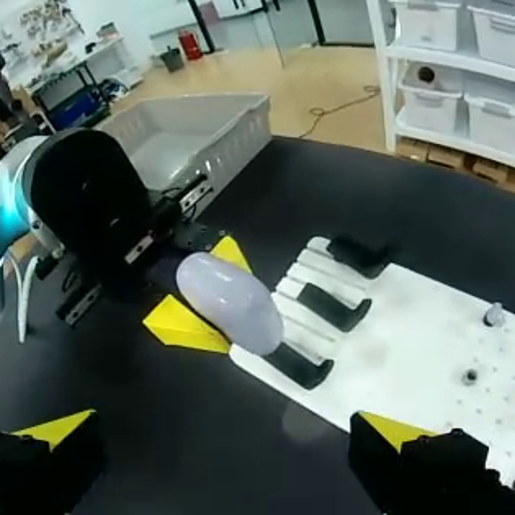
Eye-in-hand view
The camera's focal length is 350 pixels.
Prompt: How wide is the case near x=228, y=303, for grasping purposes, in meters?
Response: about 0.027 m

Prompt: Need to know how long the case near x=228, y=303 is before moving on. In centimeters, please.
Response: about 5.8 cm

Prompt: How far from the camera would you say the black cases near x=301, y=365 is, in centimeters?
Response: about 26.2 cm

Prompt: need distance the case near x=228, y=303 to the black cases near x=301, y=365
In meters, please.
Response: about 0.143 m

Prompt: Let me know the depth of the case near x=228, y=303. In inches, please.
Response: about 5.5 in

